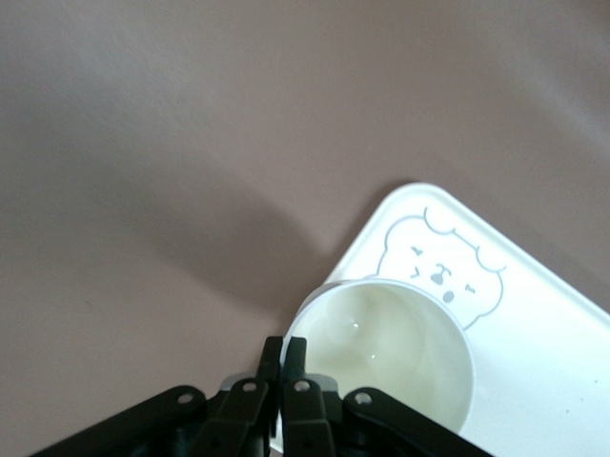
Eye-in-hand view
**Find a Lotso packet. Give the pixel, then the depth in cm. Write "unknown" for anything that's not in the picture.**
unknown

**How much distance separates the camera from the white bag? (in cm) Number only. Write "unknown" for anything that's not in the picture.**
unknown

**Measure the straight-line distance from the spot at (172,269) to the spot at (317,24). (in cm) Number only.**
20.0

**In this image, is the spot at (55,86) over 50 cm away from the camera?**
No.

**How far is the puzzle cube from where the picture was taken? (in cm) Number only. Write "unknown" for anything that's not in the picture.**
unknown

